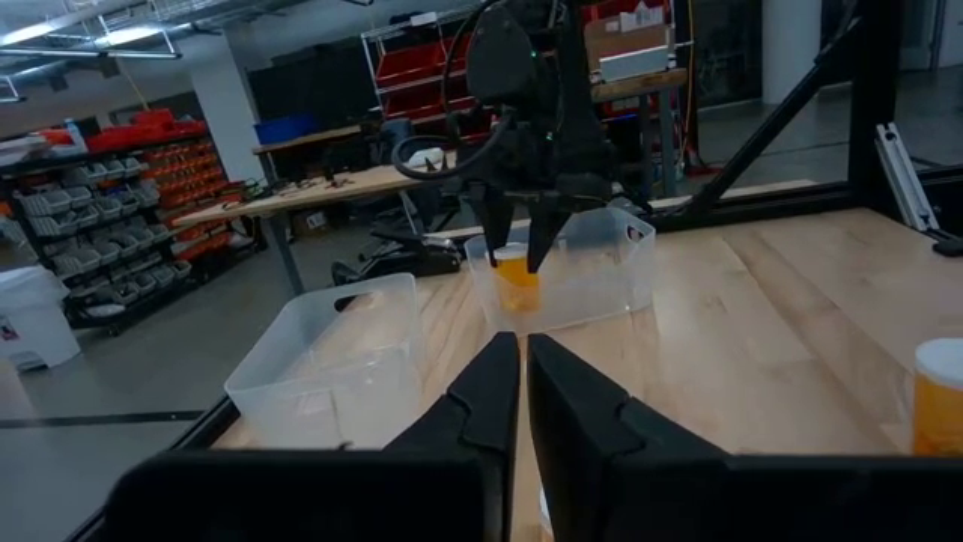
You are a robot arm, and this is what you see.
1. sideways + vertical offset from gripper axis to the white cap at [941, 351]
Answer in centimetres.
You'd move 25.6 centimetres right and 8.3 centimetres down.
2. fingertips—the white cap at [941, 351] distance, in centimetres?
The gap is 31.0 centimetres.
